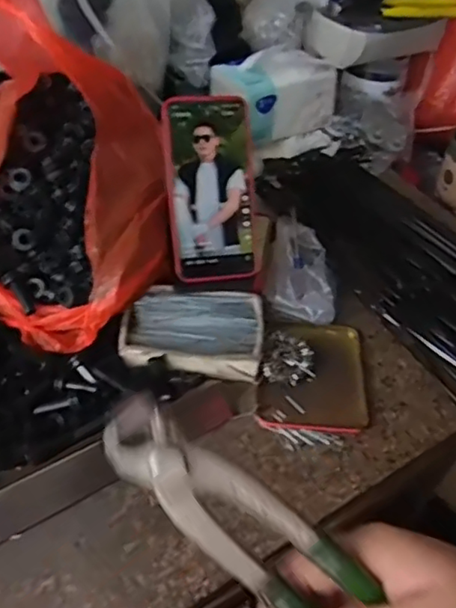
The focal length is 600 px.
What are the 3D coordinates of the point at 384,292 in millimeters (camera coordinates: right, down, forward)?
(165, -12, 621)

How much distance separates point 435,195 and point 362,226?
0.243 meters

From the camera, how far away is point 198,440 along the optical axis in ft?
1.660

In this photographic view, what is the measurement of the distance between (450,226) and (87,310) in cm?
46.6

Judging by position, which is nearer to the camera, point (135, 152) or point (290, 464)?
point (290, 464)

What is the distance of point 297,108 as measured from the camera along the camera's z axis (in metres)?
0.780

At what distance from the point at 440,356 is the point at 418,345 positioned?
0.024 metres

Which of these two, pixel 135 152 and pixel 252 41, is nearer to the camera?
pixel 135 152

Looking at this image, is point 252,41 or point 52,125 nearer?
point 52,125

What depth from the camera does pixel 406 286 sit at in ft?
1.999

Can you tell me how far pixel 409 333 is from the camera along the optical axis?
0.595 m

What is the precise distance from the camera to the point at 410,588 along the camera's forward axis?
249 millimetres

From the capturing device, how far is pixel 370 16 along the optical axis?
0.816 meters

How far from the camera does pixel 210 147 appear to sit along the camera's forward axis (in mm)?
545

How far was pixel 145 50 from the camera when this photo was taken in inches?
28.32

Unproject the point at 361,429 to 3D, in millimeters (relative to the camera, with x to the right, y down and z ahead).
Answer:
(121, 114, 536)

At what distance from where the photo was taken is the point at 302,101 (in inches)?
30.68

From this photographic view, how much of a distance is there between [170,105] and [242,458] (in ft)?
1.038

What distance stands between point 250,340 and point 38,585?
267 mm

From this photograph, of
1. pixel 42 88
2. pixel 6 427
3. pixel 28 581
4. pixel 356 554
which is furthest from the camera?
pixel 42 88

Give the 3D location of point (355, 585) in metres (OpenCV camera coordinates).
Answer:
(0.052, 0.116, 0.242)

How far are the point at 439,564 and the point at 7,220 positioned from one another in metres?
0.435

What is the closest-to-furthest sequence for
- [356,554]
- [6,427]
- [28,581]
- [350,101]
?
[356,554] → [28,581] → [6,427] → [350,101]
